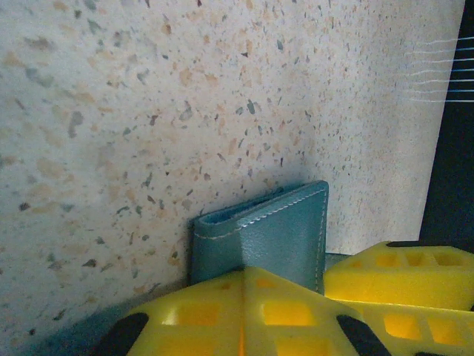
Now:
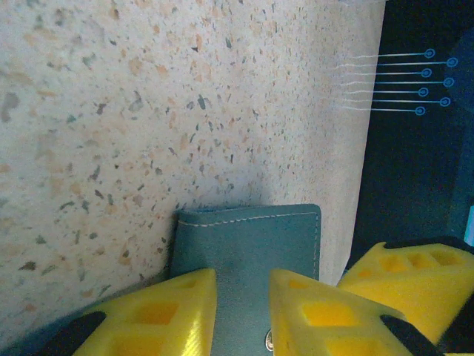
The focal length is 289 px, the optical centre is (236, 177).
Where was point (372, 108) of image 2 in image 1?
[447, 100]
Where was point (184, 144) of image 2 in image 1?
[233, 149]
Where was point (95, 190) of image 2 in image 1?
[148, 196]
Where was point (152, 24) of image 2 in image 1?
[203, 35]
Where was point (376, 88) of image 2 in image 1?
[453, 77]
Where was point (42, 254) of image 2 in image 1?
[101, 253]
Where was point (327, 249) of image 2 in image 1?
hidden
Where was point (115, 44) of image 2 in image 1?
[167, 58]
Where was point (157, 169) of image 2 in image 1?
[205, 174]
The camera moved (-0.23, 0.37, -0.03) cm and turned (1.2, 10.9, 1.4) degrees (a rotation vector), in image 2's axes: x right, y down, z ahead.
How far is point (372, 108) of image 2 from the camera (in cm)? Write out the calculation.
Match in image 1: (447, 100)
Lens distortion: small
Corrected for the turn = (447, 100) rotated by (-1.2, -10.9, -1.4) degrees = (370, 110)
Parallax in x = 370 - 372 = -2 px, too small to triangulate
Estimated depth ≈ 61.3 cm
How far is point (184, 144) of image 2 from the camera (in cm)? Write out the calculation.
Match in image 1: (233, 149)
Lens distortion: small
Corrected for the turn = (233, 149) rotated by (-1.2, -10.9, -1.4) degrees = (177, 155)
Parallax in y = 155 - 144 = 11 px
Pixels from centre = 155 - 177 = -22 px
Depth = (focal length · move down - pixels from centre · move ahead) / parallax = (289 · 0.37 - (-22) · (-0.03)) / 11 = (106.93 - 0.66) / 11 = 106.27 / 11 = 9.7 cm
